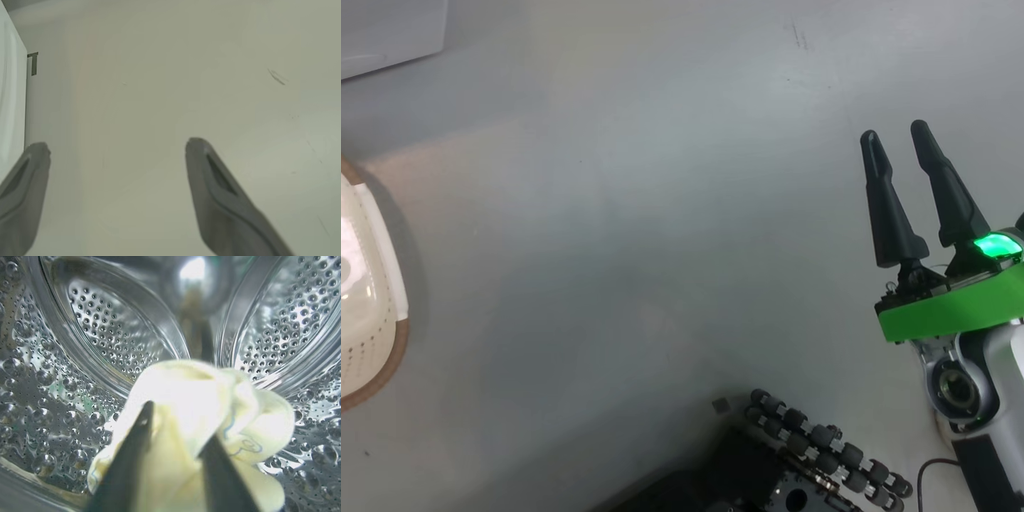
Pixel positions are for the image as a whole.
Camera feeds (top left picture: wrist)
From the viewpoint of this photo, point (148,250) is 0.464 m away.
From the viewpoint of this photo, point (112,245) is 0.473 m away.
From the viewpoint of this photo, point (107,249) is 0.470 m away.
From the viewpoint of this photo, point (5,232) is 0.075 m away.
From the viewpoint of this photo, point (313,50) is 0.657 m away.
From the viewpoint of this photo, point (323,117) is 0.566 m away.
